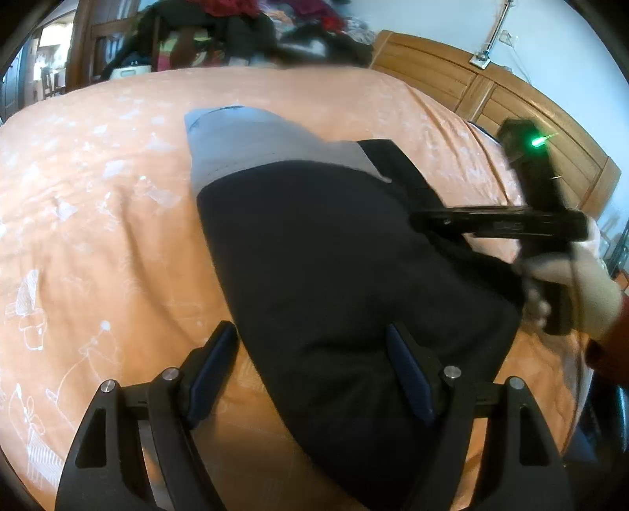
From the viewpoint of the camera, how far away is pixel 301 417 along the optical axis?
3.37 inches

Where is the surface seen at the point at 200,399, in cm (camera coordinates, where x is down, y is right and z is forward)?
(4.6, -3.8, 6.6)

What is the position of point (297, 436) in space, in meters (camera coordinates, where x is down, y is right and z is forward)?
(0.074, -0.006, 0.085)

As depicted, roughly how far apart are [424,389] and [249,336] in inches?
3.08

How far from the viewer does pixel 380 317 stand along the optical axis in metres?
0.117

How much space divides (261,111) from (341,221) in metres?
0.197

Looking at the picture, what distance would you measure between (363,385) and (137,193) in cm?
21.0

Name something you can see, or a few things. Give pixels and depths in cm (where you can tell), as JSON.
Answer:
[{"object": "green light", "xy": [536, 141]}, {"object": "grey panel", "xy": [252, 145], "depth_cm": 18.4}, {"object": "wooden headboard", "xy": [491, 95]}, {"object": "garment", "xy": [314, 252], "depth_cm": 12.9}, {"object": "orange bedspread", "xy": [99, 204]}]

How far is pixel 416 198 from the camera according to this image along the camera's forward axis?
0.767 feet

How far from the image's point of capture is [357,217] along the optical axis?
0.155 metres

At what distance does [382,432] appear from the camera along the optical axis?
7.8 cm

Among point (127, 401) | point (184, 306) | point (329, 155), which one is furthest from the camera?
point (329, 155)

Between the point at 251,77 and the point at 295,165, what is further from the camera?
the point at 251,77

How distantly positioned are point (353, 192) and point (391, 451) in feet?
0.530

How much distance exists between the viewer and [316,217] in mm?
143

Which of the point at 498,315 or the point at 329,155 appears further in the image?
the point at 329,155

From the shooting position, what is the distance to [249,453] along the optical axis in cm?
7.5

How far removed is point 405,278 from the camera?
13.8 cm
